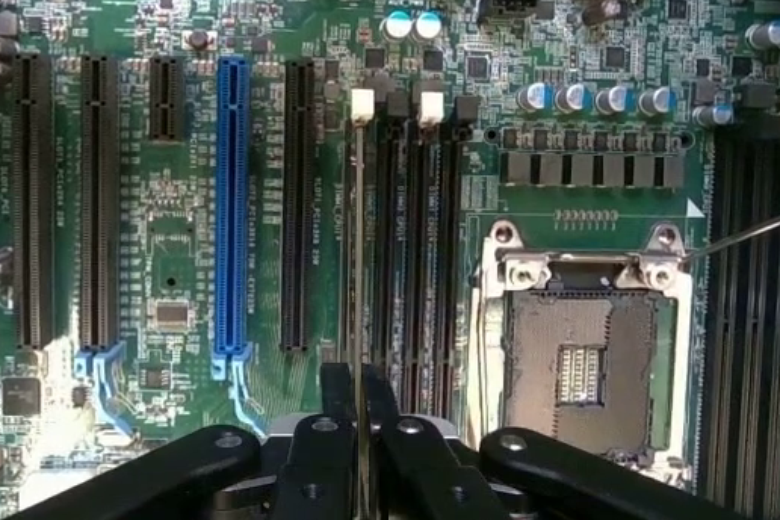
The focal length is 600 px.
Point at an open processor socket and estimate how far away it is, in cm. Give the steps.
Location: (578, 360)
Opposite edges: (469, 352), (688, 354)
Size in pixels = sqrt((688 - 469)**2 + (354 - 352)**2) = 219 px
Actual size ~ 7.6 cm
Depth = focal length * actual size / size in pixels = 600 * 7.6 / 219 = 20.8 cm
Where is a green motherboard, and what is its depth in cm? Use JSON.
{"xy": [176, 269], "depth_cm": 19.0}
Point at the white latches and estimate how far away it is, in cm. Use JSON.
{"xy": [359, 103], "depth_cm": 17.3}
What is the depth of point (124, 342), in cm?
19.0
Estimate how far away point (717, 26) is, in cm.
19.6
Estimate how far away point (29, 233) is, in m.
0.180
